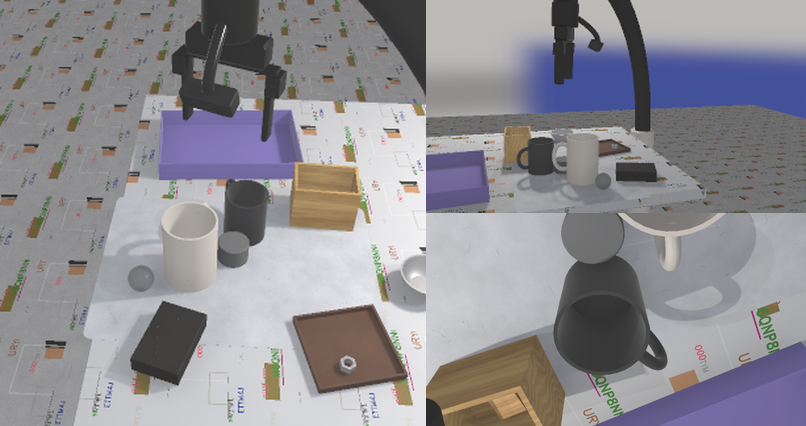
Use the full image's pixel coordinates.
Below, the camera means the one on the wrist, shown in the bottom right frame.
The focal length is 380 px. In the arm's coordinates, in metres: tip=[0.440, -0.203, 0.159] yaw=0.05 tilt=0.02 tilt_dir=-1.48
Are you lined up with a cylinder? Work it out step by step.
Cylinder: pixel (593, 230)
Where the gripper would land: (616, 228)
Error right in the picture ≈ -0.018 m
Error up in the picture ≈ -0.002 m
Picture right, in the arm's axes = (cos(yaw), sin(yaw)) = (cos(0.05), sin(0.05)) = (0.999, 0.050)
Picture up, in the arm's axes = (-sin(yaw), cos(yaw)) = (-0.050, 0.999)
Move = error right × picture right + error up × picture up = -0.018 × (0.999, 0.050) + (-0.002) × (-0.050, 0.999) = (-0.018, -0.003) m
Goal = tip + move = (0.440, -0.203) + (-0.018, -0.003) = (0.422, -0.206) m
Length of the move = √((-0.018)² + (-0.003)²) = 0.018 m
Lined up (within 0.02 m)? 0.018 < 0.02, so yes
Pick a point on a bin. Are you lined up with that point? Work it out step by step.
Bin: pixel (496, 381)
Where the gripper would land: (616, 228)
Error right in the picture ≈ -0.100 m
Error up in the picture ≈ -0.120 m
Picture right, in the arm's axes = (cos(yaw), sin(yaw)) = (cos(0.05), sin(0.05)) = (0.999, 0.050)
Picture up, in the arm's axes = (-sin(yaw), cos(yaw)) = (-0.050, 0.999)
Move = error right × picture right + error up × picture up = -0.100 × (0.999, 0.050) + (-0.120) × (-0.050, 0.999) = (-0.094, -0.125) m
Goal = tip + move = (0.440, -0.203) + (-0.094, -0.125) = (0.346, -0.328) m
Length of the move = √((-0.094)² + (-0.125)²) = 0.156 m
Lined up (within 0.02 m)? 0.156 ≥ 0.02, so no
